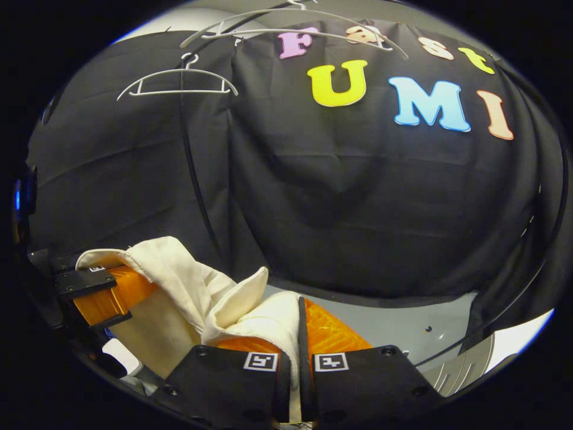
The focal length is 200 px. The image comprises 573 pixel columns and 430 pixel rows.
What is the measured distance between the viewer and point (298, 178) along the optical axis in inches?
33.00

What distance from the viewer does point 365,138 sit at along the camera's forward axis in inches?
25.92

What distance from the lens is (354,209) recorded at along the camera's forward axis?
29.86 inches

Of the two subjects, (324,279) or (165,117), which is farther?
(324,279)

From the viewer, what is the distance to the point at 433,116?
0.491 meters

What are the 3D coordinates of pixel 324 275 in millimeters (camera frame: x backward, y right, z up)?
(-912, 191, -346)

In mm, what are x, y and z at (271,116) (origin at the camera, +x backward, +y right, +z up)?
(-818, -77, 548)

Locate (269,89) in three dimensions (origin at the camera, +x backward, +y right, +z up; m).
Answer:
(-0.775, -0.097, 0.728)

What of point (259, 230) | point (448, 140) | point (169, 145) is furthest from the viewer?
point (259, 230)

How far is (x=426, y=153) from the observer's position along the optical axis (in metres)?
0.559

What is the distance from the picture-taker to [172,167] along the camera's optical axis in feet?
2.332

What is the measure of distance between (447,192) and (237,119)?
1.110 m

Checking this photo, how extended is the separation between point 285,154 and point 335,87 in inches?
16.90

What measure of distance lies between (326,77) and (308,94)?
0.133 metres

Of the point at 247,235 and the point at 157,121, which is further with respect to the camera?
the point at 247,235

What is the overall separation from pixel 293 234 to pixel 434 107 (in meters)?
0.937

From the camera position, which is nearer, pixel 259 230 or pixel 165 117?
pixel 165 117

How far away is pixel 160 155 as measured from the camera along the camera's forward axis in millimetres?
654

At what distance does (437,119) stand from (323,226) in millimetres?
742

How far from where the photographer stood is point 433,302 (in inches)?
26.58

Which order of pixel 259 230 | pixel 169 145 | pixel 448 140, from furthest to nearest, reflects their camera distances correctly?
1. pixel 259 230
2. pixel 169 145
3. pixel 448 140

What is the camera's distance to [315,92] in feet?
2.223

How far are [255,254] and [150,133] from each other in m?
0.914
